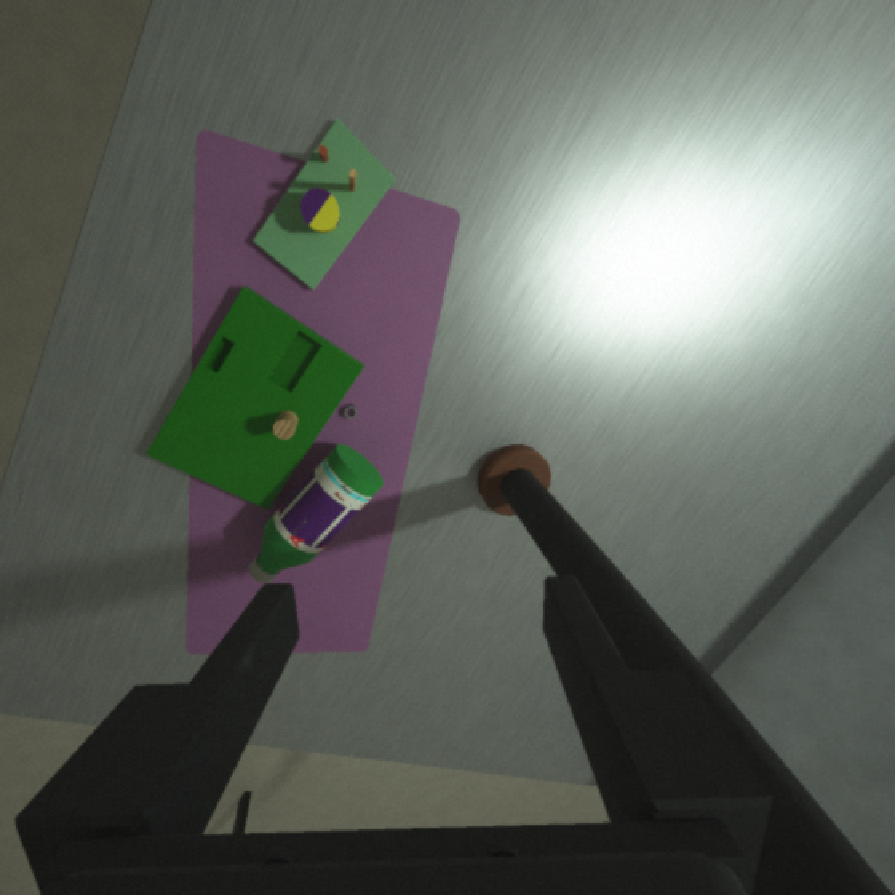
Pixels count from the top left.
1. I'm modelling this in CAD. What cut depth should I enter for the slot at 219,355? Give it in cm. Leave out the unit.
1
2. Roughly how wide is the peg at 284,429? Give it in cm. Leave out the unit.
2
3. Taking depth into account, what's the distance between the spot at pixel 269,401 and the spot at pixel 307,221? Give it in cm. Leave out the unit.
16
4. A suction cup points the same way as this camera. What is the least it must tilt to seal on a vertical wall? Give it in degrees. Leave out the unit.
64
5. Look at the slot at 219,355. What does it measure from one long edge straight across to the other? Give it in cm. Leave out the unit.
1
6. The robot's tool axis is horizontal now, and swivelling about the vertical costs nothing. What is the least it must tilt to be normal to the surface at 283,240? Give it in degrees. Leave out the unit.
90
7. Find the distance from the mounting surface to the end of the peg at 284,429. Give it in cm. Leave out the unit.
3
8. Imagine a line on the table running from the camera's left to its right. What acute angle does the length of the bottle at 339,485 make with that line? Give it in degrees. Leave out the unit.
45
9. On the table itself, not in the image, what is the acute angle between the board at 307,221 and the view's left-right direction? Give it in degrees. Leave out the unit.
48
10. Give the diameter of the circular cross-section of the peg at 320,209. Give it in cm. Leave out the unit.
3
